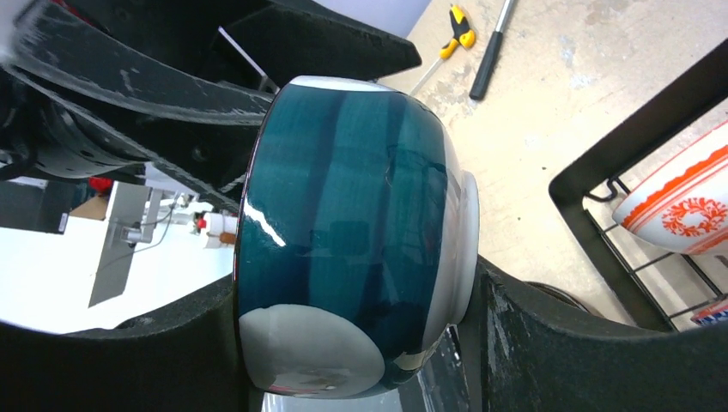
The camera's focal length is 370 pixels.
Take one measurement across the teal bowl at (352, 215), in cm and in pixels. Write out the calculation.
Real size: about 6.5 cm
Edge pixels: (238, 228), (478, 255)
Size in pixels = sqrt((478 - 238)^2 + (255 - 228)^2) = 242 px
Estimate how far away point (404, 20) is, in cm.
63.9
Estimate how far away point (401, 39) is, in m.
0.156
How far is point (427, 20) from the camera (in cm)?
58.5
